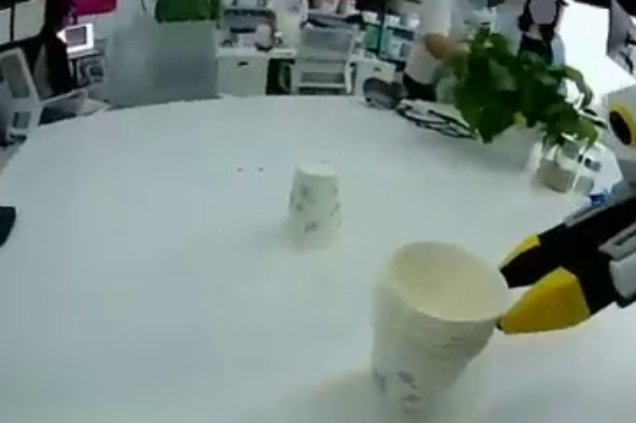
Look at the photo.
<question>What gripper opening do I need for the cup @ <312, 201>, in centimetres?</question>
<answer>5.3 centimetres</answer>
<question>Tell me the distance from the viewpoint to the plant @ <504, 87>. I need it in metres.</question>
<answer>0.660 metres</answer>
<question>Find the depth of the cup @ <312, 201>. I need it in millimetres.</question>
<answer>384 millimetres</answer>
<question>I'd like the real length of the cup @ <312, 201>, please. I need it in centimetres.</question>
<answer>8.9 centimetres</answer>
